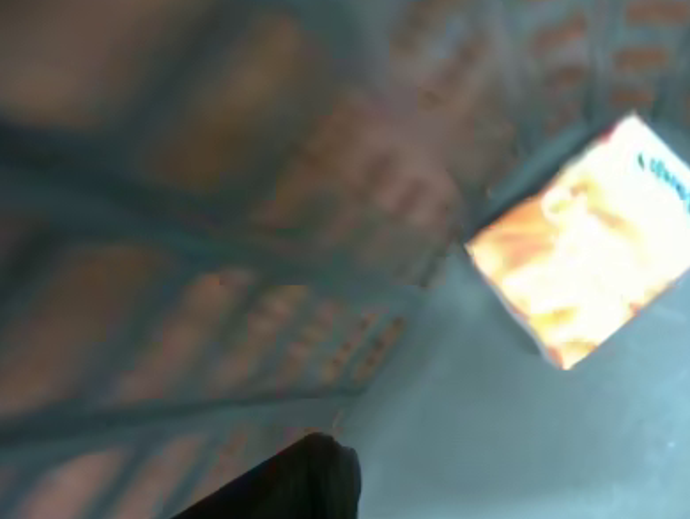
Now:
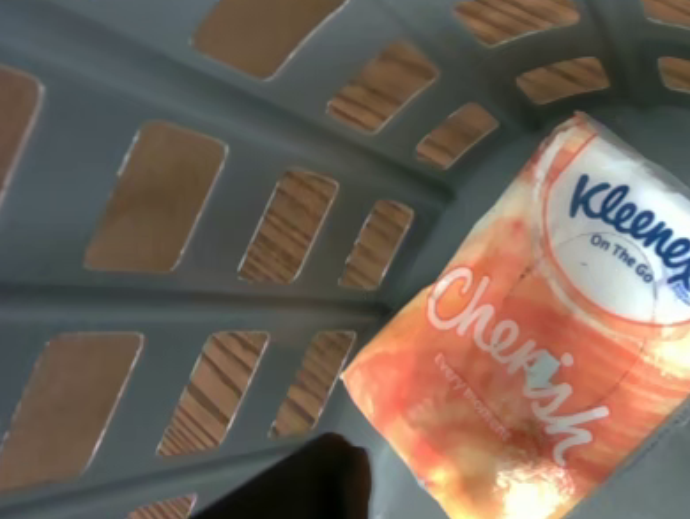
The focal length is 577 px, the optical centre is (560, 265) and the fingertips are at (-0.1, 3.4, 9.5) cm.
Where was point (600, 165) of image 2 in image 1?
[647, 142]
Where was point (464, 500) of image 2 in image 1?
[551, 325]
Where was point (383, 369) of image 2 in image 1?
[507, 242]
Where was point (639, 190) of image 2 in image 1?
[667, 160]
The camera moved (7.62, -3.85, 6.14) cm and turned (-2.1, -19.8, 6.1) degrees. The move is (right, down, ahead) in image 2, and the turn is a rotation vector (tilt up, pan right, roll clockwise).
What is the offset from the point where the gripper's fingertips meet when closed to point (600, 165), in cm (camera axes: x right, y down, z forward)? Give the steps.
In image 1: (647, 142)
Lens distortion: small
Without the rotation = (647, 142) rotated by (2.1, 19.8, -6.1) degrees = (856, 82)
Parallax in x = 856 - 600 = 256 px
Pixels from centre = 856 - 560 = 296 px
Depth = (focal length * move right - pixels from centre * move ahead) / parallax = (577 * 7.62 - 296 * 6.14) / 256 = (4396.74 - 1817.44) / 256 = 2579.3 / 256 = 10.1 cm
Right of the camera = (x - centre x) * depth / focal length = (600 - 560) * 10.1 / 577 = 0.7 cm
Down from the camera = (y - centre y) * depth / focal length = (165 - 265) * 10.1 / 577 = -1.8 cm
From the fingertips = (right, down, depth) - fingertips = (0.7, -1.8, 10.1) - (-0.1, 3.4, 9.5) = (0.8, -5.2, 0.6) cm
Between the fingers? no
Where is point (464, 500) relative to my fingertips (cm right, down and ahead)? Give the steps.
In image 1: (551, 325)
Lens distortion: small
Without the rotation = (551, 325) rotated by (2.1, 19.8, -6.1) degrees = (763, 296)
Parallax in x = 763 - 464 = 299 px
Pixels from centre = 763 - 560 = 203 px
Depth = (focal length * move right - pixels from centre * move ahead) / parallax = (577 * 7.62 - 203 * 6.14) / 299 = (4396.74 - 1246.42) / 299 = 3150.32 / 299 = 10.5 cm
Right of the camera = (x - centre x) * depth / focal length = (464 - 560) * 10.5 / 577 = -1.7 cm
Down from the camera = (y - centre y) * depth / focal length = (500 - 265) * 10.5 / 577 = 4.3 cm
From the fingertips = (right, down, depth) - fingertips = (-1.7, 4.3, 10.5) - (-0.1, 3.4, 9.5) = (-1.6, 0.9, 1.0) cm
Between the fingers? maybe
